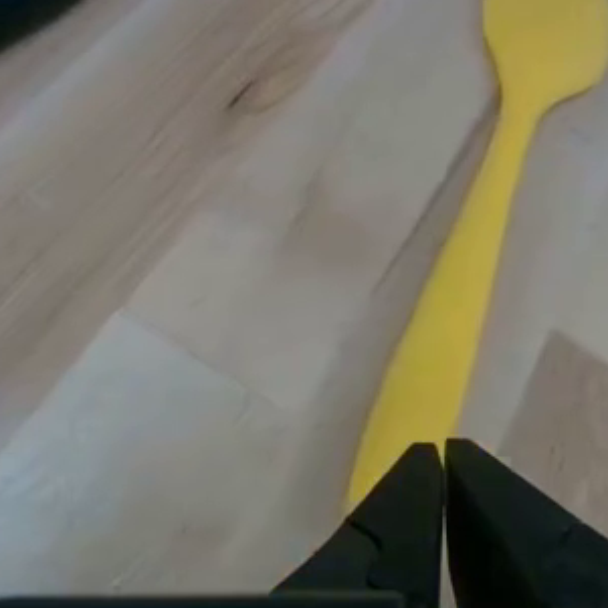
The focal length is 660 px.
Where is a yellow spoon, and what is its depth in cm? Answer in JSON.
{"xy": [550, 25], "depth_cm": 20.4}
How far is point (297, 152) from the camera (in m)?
0.161
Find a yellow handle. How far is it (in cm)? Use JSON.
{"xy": [415, 413], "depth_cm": 14.8}
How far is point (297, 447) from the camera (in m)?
0.138
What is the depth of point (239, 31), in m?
0.167
